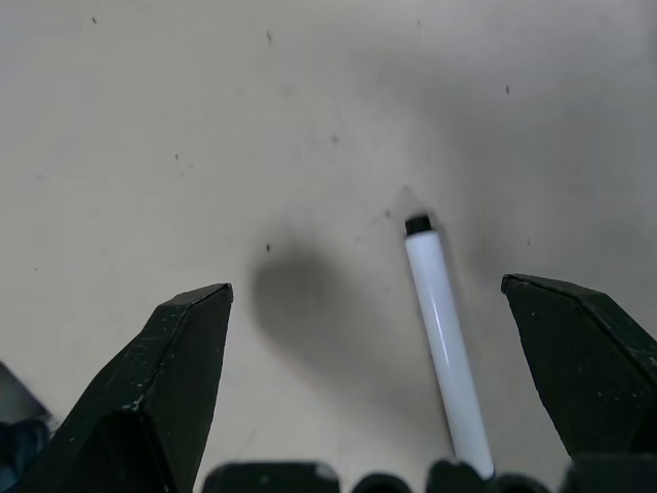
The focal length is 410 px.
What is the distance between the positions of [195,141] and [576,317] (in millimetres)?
115

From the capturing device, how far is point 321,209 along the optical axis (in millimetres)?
125

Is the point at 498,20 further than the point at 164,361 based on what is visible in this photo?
Yes

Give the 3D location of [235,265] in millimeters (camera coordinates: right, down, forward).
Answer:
(-29, 5, 126)

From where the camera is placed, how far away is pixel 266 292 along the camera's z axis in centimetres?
12.5

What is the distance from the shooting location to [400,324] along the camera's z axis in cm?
12.2

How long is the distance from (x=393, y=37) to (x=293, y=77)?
33 millimetres

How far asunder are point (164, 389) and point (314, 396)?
0.220 feet

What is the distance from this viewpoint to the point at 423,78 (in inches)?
4.84

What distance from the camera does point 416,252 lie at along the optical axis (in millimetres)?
117

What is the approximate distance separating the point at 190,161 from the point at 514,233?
0.103 meters

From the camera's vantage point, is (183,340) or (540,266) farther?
(540,266)

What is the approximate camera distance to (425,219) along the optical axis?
12.1cm

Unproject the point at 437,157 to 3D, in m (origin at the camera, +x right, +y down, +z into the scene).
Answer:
(0.033, -0.028, 0.122)

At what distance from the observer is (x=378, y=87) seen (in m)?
0.125

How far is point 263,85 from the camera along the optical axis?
0.422ft

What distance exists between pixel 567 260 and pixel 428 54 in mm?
74

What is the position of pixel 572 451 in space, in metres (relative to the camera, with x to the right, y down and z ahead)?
(0.047, 0.040, 0.078)

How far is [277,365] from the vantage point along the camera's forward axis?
0.407 feet

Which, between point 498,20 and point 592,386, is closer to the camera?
point 592,386
